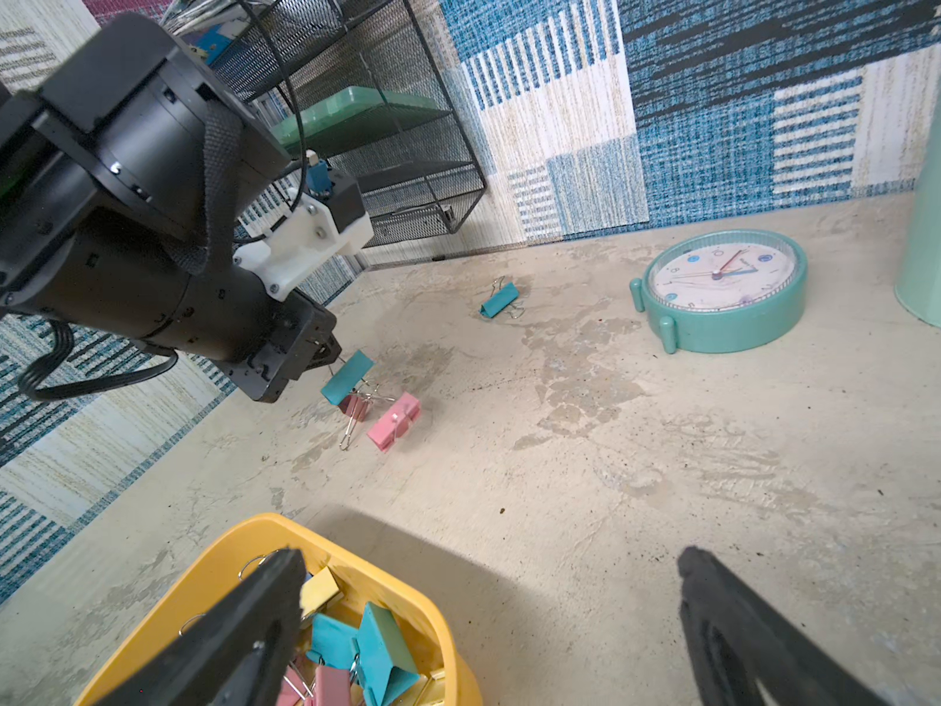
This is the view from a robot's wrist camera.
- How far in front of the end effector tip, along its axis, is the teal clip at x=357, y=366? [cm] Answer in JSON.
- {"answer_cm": 27.1}
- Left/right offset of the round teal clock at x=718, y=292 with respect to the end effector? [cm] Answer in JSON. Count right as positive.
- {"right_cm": 19.1}
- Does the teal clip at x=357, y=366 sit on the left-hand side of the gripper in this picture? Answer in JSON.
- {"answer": true}
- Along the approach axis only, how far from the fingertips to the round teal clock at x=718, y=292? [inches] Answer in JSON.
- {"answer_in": 10.3}
